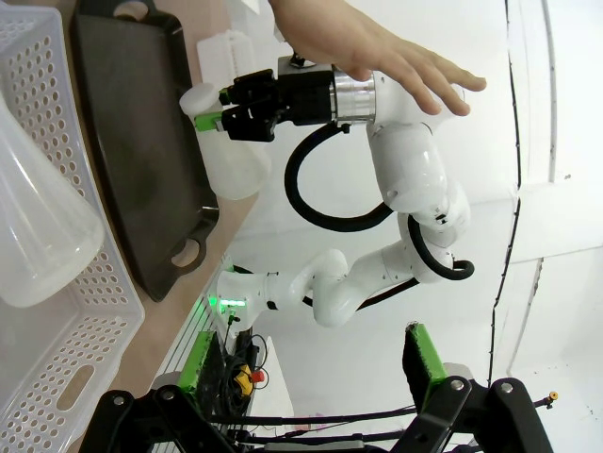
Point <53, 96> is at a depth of 20.4 cm.
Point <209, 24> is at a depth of 71.7 cm.
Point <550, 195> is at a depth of 154.2 cm.
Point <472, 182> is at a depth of 158.9 cm.
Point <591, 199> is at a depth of 149.7 cm.
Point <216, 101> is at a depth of 41.1 cm.
